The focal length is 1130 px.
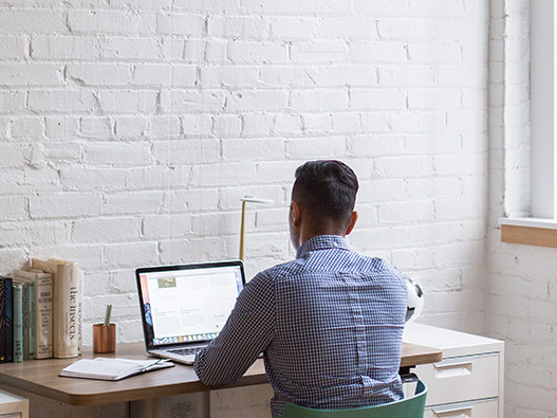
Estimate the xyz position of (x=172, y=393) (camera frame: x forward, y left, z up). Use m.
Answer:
(2.93, 0.27, -0.48)

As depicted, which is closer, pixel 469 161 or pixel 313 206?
pixel 313 206

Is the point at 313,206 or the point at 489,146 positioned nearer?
the point at 313,206

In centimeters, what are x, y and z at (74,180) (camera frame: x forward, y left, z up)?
(347, 62, 9)

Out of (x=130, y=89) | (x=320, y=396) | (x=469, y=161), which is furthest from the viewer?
(x=469, y=161)

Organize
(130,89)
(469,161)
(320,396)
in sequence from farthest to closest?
1. (469,161)
2. (130,89)
3. (320,396)

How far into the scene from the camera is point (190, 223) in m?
3.69

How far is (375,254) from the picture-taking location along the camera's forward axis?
413cm

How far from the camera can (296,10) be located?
389 cm

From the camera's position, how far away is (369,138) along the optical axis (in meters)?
4.09

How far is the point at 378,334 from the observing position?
2808 millimetres

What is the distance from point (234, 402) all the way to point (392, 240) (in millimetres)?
846

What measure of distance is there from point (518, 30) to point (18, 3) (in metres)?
1.96

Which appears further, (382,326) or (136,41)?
(136,41)

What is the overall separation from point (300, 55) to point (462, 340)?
112cm

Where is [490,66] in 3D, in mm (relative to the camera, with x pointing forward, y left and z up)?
(4377, -828, 557)

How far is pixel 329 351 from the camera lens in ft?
8.94

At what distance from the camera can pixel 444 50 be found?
4.27m

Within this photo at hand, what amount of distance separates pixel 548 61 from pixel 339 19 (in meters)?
0.87

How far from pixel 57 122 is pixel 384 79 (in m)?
1.27

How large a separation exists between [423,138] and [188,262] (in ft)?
3.55

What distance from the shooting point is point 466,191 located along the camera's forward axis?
14.3 ft

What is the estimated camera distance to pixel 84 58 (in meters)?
3.47
